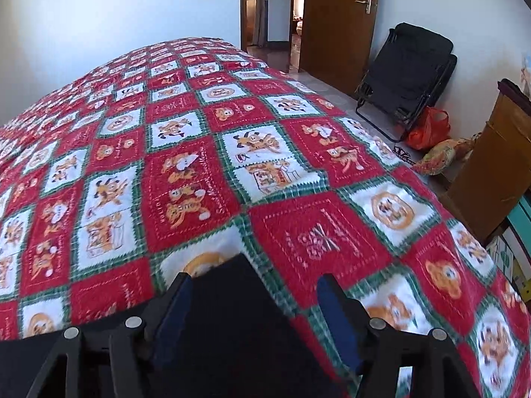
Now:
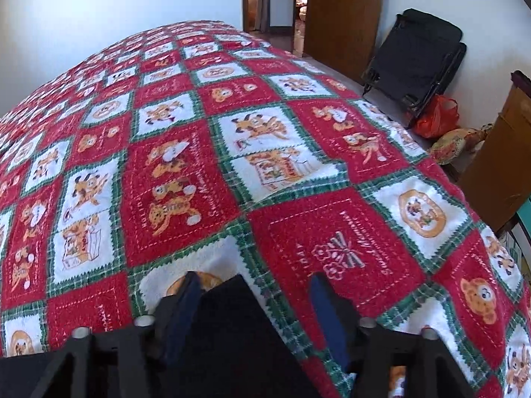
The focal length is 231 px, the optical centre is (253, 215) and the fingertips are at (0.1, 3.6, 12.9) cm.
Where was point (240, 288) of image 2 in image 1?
[242, 264]
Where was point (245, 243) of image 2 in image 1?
[245, 232]
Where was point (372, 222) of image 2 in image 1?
[347, 217]
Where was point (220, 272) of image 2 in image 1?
[227, 251]
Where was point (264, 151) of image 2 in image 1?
[260, 163]
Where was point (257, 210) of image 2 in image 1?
[254, 207]
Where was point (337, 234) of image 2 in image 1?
[318, 226]
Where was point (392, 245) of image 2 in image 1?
[364, 234]
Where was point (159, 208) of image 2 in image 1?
[175, 207]
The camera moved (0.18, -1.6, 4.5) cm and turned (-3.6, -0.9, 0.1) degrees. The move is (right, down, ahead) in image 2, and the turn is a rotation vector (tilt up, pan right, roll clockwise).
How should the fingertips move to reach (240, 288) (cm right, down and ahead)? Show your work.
Same point in image 1: (242, 264)
Lens distortion: small
Without the rotation = (242, 264) rotated by (3.6, 0.9, -0.1) degrees = (246, 249)
Shift in y = 249 - 288 = -39 px
Pixels from centre = 249 - 215 = 34 px
Depth = (focal length · move down - pixels from centre · move ahead) / shift = (231 · (-1.6) - 34 · 4.5) / (-39) = (-369.6 - 153) / (-39) = -522.6 / (-39) = 13.4 cm
Right of the camera ≈ -0.8 cm
Down from the camera ≈ 4.4 cm
From the fingertips = (right, down, depth) - fingertips = (-0.8, 4.4, 13.4) - (0.1, 3.6, 12.9) = (-0.9, 0.8, 0.5) cm
Between the fingers? yes
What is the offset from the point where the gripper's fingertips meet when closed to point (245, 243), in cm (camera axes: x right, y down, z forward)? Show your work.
Same point in image 1: (245, 232)
Lens distortion: small
Without the rotation = (245, 232) rotated by (3.6, 0.9, -0.1) degrees = (249, 217)
Shift in y = 217 - 243 = -26 px
Pixels from centre = 217 - 215 = 2 px
Depth = (focal length · move down - pixels from centre · move ahead) / shift = (231 · (-1.6) - 2 · 4.5) / (-26) = (-369.6 - 9) / (-26) = -378.6 / (-26) = 14.6 cm
Right of the camera = (x - centre x) · depth / focal length = (245 - 253) · 14.6 / 231 = -0.5 cm
Down from the camera = (y - centre y) · depth / focal length = (243 - 215) · 14.6 / 231 = 1.8 cm
From the fingertips = (right, down, depth) - fingertips = (-0.5, 1.8, 14.6) - (0.1, 3.6, 12.9) = (-0.6, -1.8, 1.7) cm
Between the fingers? no
